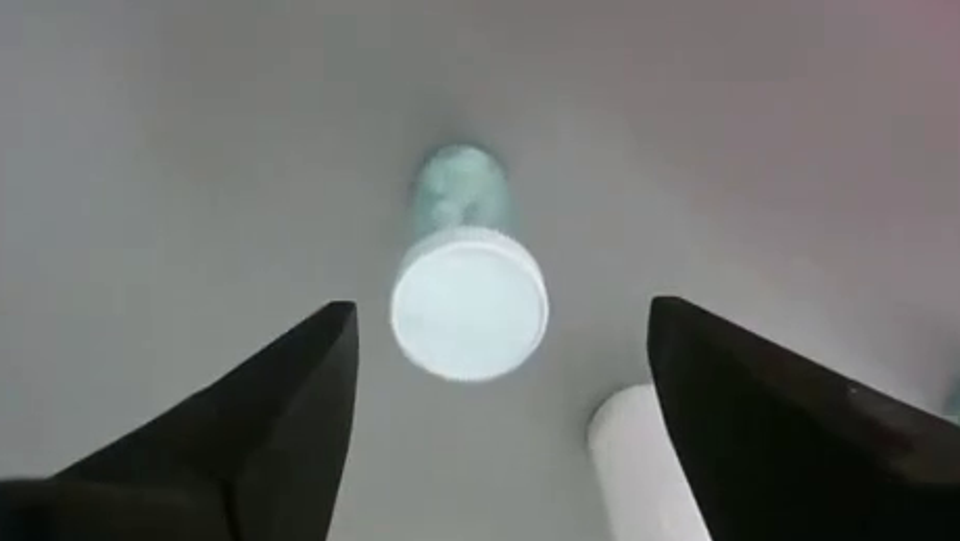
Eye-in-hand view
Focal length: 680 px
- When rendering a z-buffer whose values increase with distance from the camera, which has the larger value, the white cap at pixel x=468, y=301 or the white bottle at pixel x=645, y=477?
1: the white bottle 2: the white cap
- 1
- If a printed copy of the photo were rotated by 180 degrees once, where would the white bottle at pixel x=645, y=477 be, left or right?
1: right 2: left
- 2
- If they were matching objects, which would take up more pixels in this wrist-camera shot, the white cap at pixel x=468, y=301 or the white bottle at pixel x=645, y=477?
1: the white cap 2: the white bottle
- 1
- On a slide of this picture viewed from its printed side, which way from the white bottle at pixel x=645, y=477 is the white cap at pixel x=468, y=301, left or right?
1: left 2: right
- 1
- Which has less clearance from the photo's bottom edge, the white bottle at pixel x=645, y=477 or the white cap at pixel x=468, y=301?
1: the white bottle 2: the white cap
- 1
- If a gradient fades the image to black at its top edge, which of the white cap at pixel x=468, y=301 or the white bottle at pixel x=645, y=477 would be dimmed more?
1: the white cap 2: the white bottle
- 1
